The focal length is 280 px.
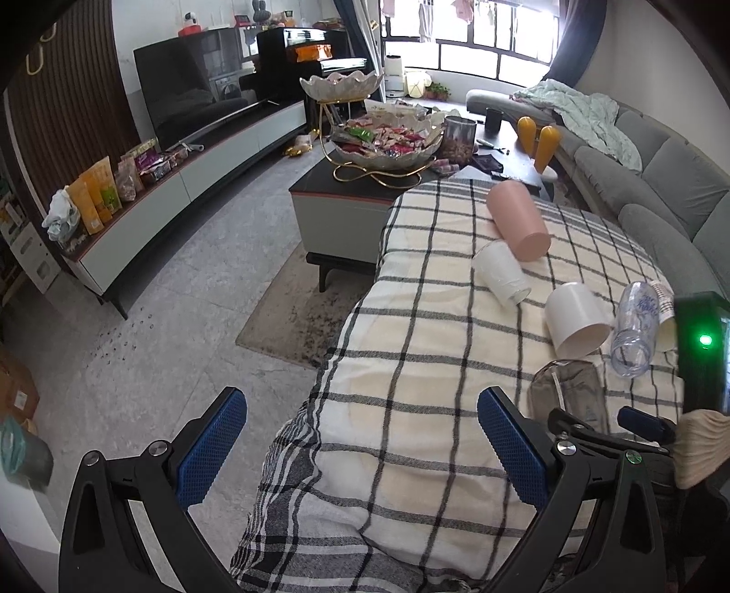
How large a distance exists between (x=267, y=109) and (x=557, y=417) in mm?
2287

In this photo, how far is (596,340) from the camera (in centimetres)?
21.7

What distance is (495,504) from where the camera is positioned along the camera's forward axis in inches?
6.68

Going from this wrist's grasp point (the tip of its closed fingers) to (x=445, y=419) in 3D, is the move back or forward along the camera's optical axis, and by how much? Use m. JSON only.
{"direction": "forward", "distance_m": 0.092}

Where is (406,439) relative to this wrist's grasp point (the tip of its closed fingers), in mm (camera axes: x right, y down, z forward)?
(38, 73, 83)

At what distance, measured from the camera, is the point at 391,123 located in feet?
2.234

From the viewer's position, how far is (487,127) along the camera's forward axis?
1.073 metres

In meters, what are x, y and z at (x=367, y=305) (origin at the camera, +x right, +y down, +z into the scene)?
(0.007, -0.005, 0.303)

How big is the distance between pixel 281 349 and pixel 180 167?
3.493 feet

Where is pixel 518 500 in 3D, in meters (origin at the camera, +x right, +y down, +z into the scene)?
(0.132, 0.161, 0.168)

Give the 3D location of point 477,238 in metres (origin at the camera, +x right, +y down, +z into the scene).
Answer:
(0.165, -0.103, 0.368)

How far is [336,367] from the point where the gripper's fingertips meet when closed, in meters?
0.132

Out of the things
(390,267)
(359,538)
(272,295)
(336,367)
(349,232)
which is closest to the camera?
(359,538)

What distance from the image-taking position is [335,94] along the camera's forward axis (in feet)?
1.552

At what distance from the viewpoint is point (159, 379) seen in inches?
30.47

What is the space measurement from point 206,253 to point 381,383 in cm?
125.0

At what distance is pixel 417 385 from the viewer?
0.245 meters

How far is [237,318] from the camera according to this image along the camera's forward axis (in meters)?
0.925

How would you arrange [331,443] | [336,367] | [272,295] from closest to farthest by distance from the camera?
[331,443] → [336,367] → [272,295]

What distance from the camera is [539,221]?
0.997 ft

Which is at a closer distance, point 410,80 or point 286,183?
point 286,183

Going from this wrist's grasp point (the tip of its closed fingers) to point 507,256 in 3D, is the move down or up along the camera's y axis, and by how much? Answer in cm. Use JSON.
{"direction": "up", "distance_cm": 9.5}

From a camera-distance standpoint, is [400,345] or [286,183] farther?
[286,183]

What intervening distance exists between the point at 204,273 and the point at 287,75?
5.882 feet

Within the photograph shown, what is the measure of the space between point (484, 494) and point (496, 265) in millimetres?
230

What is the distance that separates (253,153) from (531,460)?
6.357 ft

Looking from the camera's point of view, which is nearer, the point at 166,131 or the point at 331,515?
the point at 331,515
